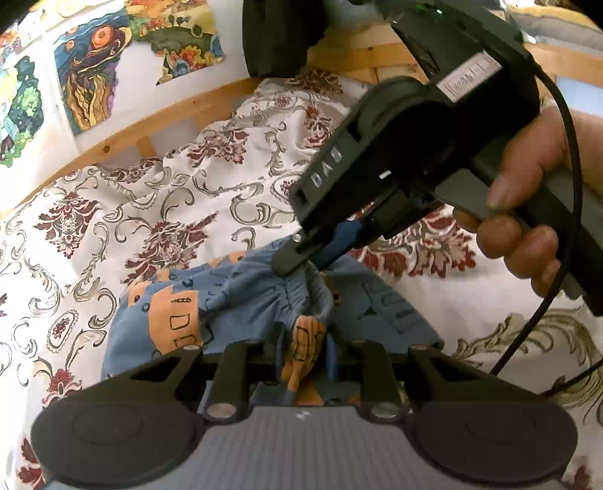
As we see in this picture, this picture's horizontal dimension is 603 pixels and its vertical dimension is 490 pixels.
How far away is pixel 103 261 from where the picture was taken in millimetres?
377

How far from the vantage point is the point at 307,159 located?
1.483 feet

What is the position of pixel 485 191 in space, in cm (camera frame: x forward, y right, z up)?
(10.7, 8.4, 3.3)

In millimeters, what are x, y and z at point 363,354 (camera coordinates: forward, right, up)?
(90, 20, -31)

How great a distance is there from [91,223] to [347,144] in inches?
20.28

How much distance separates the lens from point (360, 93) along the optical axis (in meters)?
0.583

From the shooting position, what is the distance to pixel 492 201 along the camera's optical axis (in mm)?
95

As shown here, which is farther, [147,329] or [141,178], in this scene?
[141,178]

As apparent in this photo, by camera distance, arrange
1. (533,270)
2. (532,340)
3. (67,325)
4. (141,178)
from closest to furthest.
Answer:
(533,270) → (532,340) → (67,325) → (141,178)

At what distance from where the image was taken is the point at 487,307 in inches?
6.80

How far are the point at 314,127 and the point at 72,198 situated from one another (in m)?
0.538

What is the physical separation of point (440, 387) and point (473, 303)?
0.144 metres

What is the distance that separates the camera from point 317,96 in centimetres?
56.0

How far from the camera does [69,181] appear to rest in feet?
1.537

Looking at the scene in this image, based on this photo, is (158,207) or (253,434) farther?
(158,207)

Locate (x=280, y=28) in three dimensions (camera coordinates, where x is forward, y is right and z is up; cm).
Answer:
(46.1, -5.1, 52.0)

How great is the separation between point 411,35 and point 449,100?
0.163 feet

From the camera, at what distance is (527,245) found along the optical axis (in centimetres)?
9.1

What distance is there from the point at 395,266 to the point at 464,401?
17.4 centimetres

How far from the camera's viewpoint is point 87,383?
0.650 ft

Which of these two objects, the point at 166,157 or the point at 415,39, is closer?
the point at 415,39

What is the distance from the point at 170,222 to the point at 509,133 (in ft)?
1.541

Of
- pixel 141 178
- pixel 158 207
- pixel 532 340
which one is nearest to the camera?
pixel 532 340
